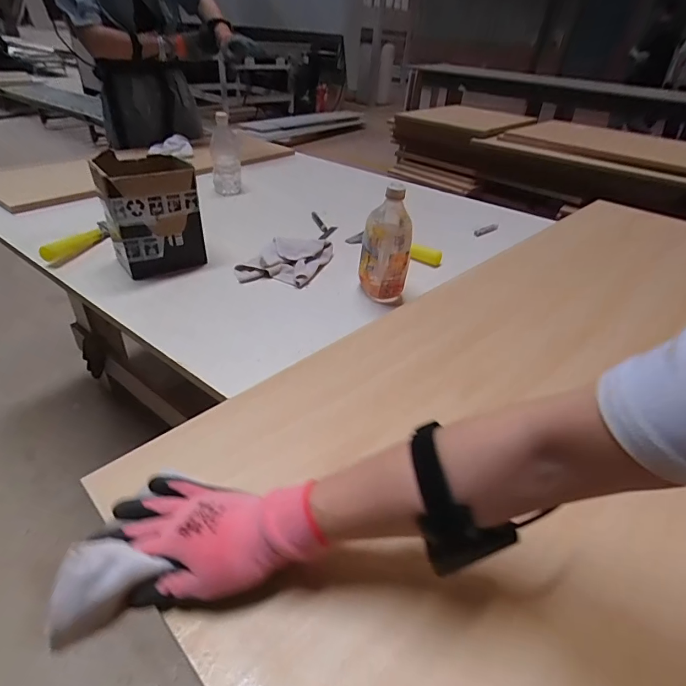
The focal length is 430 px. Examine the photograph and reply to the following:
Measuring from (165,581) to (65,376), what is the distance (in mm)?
1542

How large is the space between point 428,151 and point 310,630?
8.712 ft

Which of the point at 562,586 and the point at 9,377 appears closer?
the point at 562,586

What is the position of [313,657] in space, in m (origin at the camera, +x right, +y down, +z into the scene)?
(-0.021, 0.224, 0.306)

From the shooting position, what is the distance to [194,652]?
0.307 m

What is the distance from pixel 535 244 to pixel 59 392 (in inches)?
63.45

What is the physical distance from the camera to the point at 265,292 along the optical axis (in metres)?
0.781

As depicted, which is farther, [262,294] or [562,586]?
[262,294]

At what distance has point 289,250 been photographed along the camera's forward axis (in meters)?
0.864

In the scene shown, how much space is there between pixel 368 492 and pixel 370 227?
0.483 metres

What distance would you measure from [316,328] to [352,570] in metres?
0.475

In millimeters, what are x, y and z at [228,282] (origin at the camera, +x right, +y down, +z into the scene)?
(-213, -113, 795)

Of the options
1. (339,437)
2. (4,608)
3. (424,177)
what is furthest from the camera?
(424,177)

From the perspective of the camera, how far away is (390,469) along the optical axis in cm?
31.3

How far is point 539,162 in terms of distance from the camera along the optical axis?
1986mm

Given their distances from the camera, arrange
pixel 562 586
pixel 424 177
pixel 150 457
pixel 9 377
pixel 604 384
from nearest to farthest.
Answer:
pixel 604 384
pixel 562 586
pixel 150 457
pixel 9 377
pixel 424 177

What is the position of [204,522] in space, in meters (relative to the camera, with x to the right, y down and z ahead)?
(-0.108, 0.141, 0.336)

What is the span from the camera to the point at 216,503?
14.05 inches

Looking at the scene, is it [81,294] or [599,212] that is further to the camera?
[599,212]

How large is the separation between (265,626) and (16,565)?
1098 millimetres

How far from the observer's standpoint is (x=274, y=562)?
12.59 inches

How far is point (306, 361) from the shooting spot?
0.587 m

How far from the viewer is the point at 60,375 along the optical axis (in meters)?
1.579
